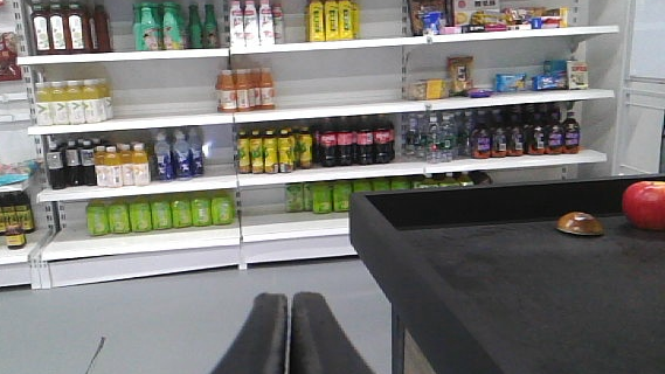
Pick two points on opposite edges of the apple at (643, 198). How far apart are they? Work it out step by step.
Actual span ≈ 8.7 cm
Edges: (643, 180), (643, 229)
Apparent span = 229 − 180 = 49 px
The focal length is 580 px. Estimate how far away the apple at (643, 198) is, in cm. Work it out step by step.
Depth = focal length × actual span / apparent span = 580 × 8.7 / 49 = 103.0 cm
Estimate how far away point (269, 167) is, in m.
2.73
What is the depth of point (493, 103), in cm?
266.0
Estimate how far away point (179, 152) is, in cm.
269.7
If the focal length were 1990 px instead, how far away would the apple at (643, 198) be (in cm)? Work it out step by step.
Depth = focal length × actual span / apparent span = 1990 × 8.7 / 49 = 353.3 cm
